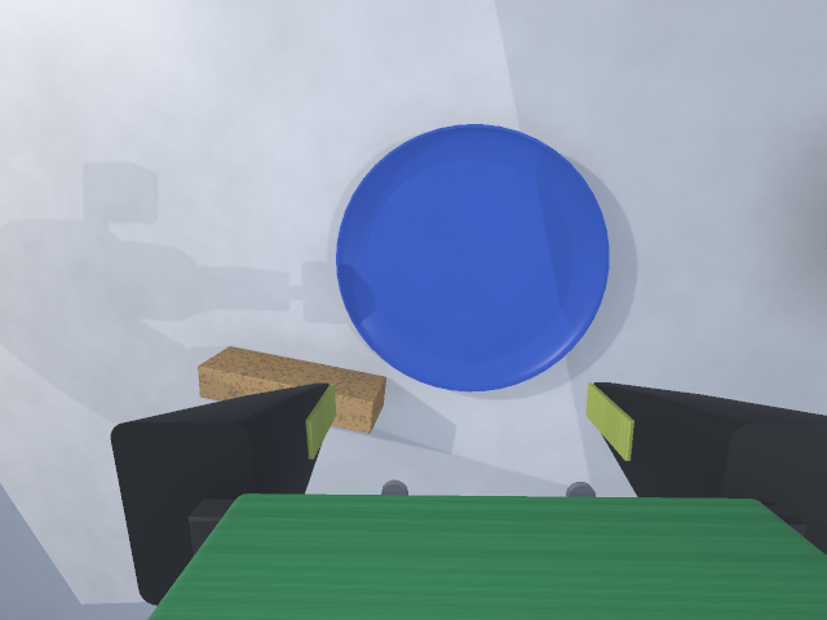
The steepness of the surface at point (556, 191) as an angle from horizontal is 21 degrees.
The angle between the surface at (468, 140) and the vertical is 61 degrees.
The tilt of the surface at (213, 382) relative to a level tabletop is 0 degrees.
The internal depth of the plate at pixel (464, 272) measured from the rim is 0.4 inches.
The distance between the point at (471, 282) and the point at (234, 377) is 7.4 inches.
